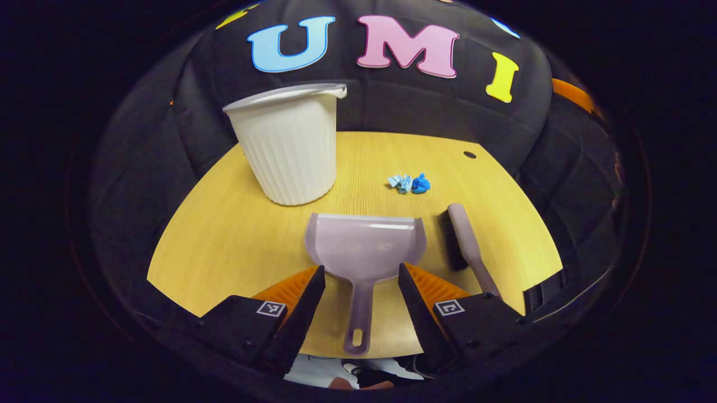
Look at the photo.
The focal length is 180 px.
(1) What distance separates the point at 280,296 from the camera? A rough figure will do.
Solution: Approximately 9 cm
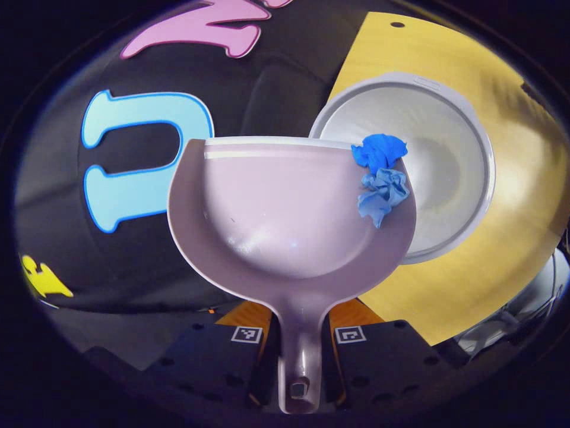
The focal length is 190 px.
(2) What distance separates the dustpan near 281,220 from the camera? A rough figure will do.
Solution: Approximately 16 cm
